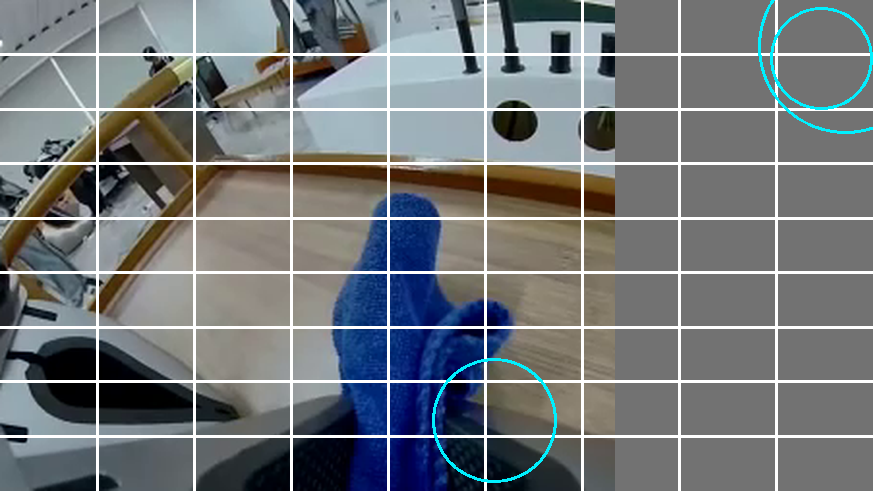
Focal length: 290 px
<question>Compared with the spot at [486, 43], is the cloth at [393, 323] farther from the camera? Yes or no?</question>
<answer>no</answer>
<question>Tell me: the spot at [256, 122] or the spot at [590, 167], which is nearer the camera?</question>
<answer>the spot at [590, 167]</answer>
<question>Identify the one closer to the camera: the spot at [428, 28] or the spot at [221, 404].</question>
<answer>the spot at [221, 404]</answer>
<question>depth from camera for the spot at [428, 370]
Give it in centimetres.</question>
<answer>8.0 centimetres</answer>
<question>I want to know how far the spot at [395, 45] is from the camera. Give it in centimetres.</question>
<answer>104.8 centimetres</answer>
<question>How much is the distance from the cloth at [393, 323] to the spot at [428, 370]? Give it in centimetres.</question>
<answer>1.9 centimetres</answer>
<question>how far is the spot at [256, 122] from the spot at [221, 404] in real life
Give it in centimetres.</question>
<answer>360.6 centimetres</answer>
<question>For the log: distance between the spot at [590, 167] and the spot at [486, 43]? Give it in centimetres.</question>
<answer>50.4 centimetres</answer>
